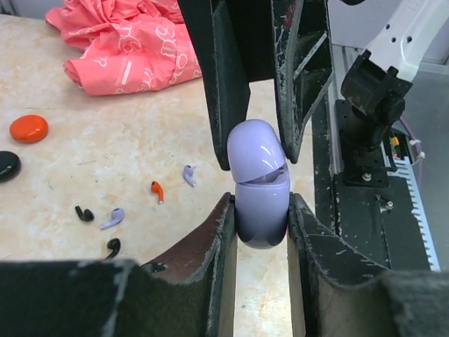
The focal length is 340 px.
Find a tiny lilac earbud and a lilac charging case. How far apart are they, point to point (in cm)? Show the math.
Tiny lilac earbud: pixel (118, 214), depth ≈ 43.1 cm
Lilac charging case: pixel (256, 157), depth ≈ 12.1 cm
Difference across the image ≈ 19.3 cm
Depth difference = 43.1 − 12.1 = 31.0 cm
Total distance = √(difference across the image² + depth difference²) = √(19.3² + 31.0²) = 36.5 cm
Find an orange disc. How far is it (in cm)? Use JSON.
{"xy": [28, 129], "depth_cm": 49.3}
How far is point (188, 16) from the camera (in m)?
0.15
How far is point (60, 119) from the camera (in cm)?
53.8
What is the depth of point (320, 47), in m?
0.18
